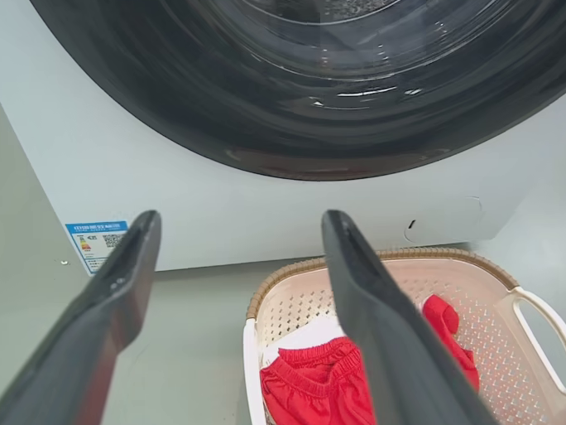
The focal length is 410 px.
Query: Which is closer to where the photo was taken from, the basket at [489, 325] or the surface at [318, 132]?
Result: the surface at [318, 132]
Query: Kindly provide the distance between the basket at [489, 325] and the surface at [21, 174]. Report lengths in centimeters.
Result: around 77.2 cm
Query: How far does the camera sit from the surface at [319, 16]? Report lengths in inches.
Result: around 14.1 in
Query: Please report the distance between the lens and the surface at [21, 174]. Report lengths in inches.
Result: around 27.3 in
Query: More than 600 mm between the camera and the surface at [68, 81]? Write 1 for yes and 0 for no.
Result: 0
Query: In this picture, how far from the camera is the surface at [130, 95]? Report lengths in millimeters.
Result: around 328 mm
